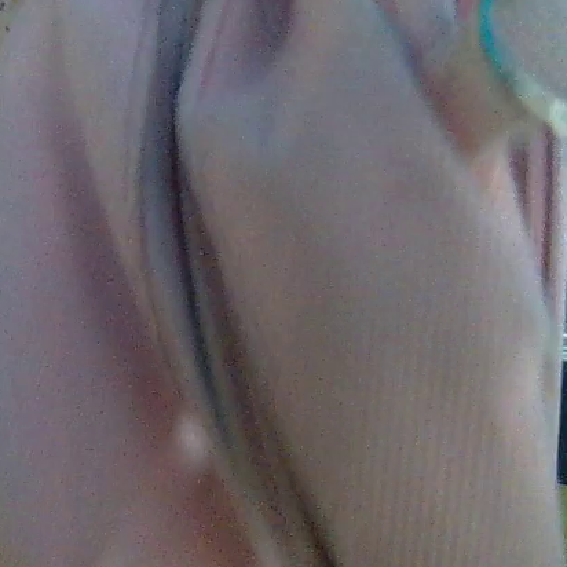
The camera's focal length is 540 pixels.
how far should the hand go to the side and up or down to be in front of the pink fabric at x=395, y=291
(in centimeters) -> 1.7 cm to the right and 4.9 cm up
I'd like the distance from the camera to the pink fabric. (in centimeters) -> approx. 5.3 cm
